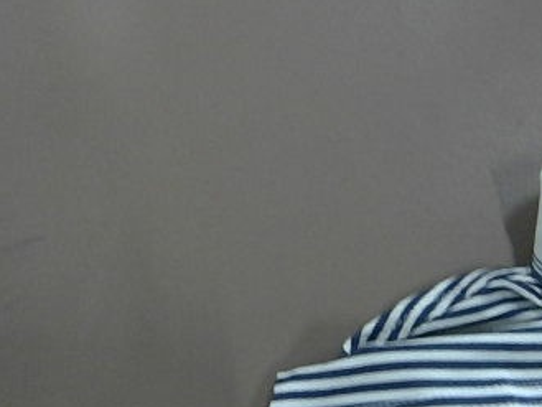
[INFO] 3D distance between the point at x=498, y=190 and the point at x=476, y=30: 3 in.
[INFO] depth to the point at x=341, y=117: 12 in.
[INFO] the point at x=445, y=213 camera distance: 11 in.
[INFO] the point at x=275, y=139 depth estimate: 12 in.
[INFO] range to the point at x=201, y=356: 11 in.
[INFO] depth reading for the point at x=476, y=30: 13 in.
